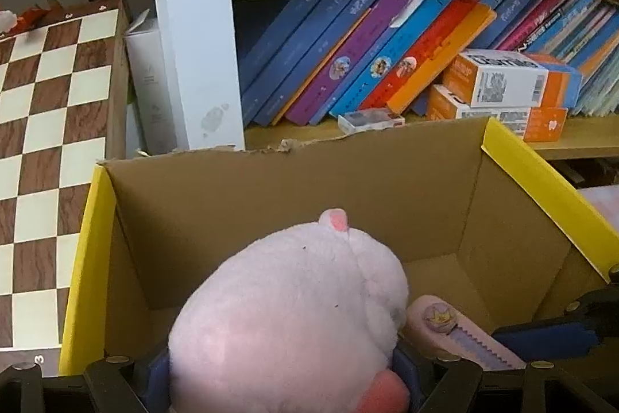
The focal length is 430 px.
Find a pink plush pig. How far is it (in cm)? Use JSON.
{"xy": [289, 344], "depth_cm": 10.6}
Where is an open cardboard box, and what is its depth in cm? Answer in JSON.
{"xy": [283, 195], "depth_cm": 24.3}
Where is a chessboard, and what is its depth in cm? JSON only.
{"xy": [19, 183], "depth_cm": 23.0}
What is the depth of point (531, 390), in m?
0.076
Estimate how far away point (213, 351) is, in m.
0.107
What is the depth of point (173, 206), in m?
0.230
